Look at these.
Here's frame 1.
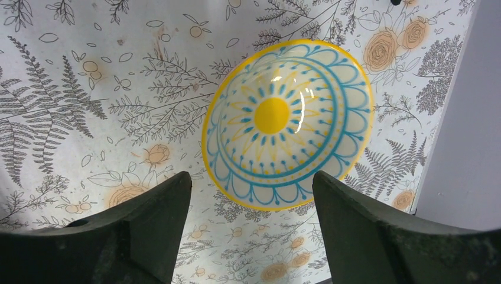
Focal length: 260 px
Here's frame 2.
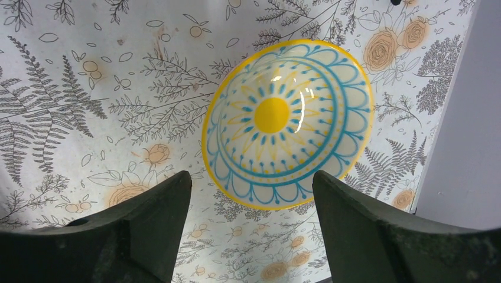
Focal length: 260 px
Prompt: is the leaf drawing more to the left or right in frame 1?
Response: right

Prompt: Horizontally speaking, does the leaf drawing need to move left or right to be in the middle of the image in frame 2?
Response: left

